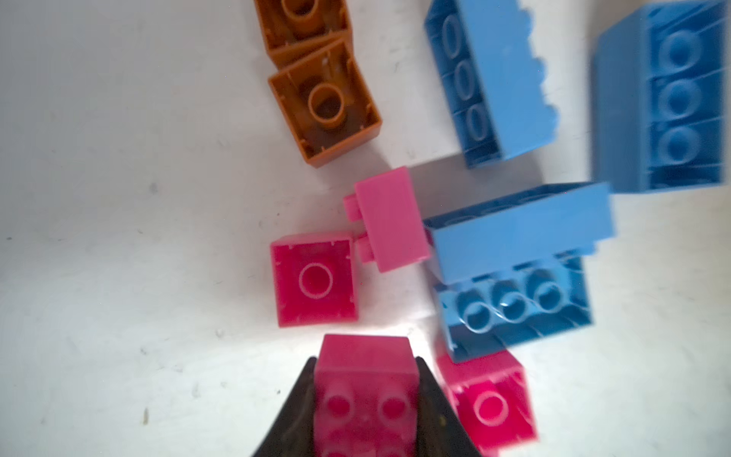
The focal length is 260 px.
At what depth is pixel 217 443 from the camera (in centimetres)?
13.0

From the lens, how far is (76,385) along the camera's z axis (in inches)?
4.99

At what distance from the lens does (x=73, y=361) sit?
12.6 cm

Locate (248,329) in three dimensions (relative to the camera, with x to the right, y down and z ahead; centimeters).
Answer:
(-5.6, 4.9, 12.5)

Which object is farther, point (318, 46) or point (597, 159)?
point (597, 159)

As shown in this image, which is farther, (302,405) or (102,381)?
(102,381)

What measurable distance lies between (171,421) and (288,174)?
0.130 metres

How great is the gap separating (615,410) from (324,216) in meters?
0.172

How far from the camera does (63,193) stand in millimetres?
119

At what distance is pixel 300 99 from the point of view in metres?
0.106

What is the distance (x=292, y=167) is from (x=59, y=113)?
10.6 centimetres

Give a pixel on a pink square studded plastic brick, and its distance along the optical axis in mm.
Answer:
(366, 399), 77 mm

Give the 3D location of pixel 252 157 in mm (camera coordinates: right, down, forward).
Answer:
(-51, -28, 118)

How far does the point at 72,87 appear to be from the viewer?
114 mm

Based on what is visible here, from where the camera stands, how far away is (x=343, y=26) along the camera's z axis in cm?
9.5

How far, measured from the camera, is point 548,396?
0.129m

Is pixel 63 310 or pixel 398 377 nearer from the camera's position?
pixel 398 377

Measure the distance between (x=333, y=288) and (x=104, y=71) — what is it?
5.34 inches
